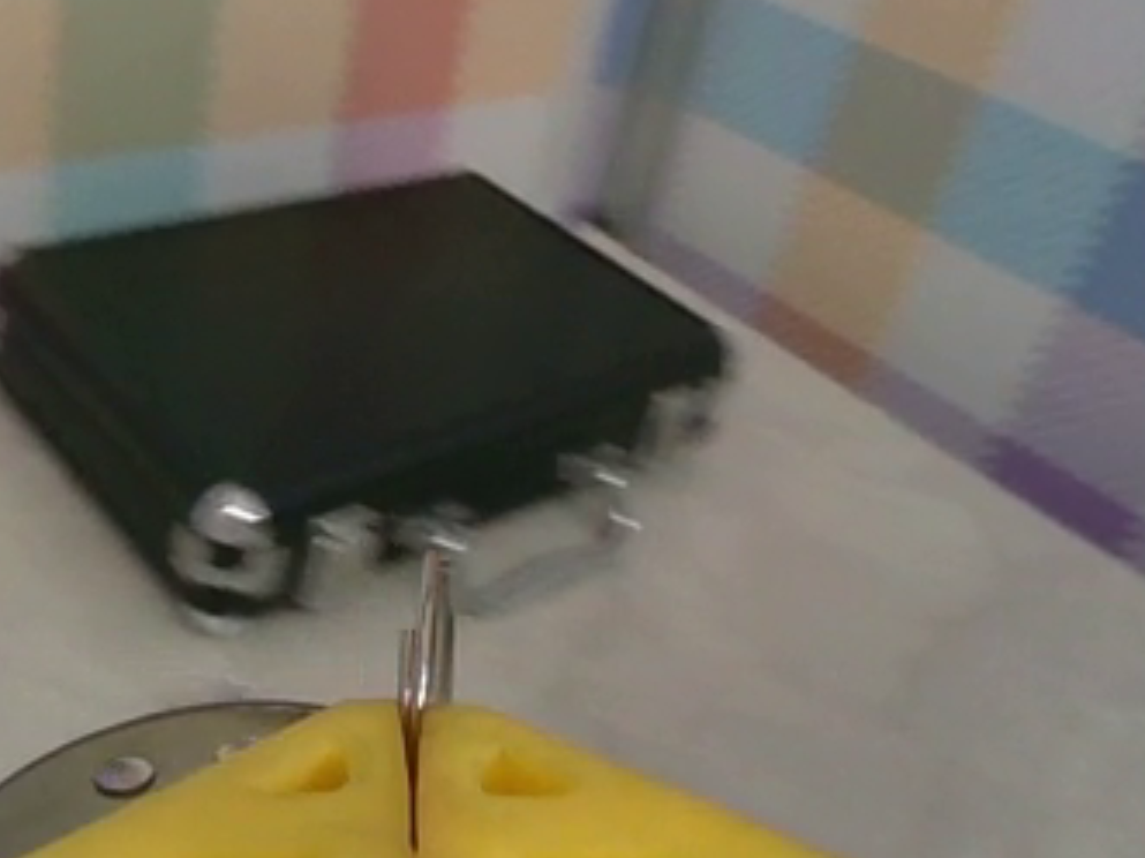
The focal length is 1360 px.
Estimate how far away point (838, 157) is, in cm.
83.7
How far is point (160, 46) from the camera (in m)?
0.664
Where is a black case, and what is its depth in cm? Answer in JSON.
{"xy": [323, 347], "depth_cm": 57.3}
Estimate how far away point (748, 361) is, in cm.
77.0
